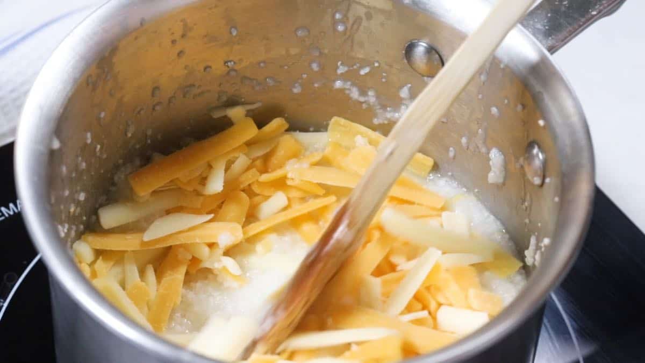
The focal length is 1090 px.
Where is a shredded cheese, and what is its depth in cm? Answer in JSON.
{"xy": [164, 241], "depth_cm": 35.3}
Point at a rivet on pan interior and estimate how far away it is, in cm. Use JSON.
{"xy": [535, 163], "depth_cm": 33.5}
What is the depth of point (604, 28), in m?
0.44
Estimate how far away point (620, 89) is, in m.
0.42
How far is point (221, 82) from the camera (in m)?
0.38
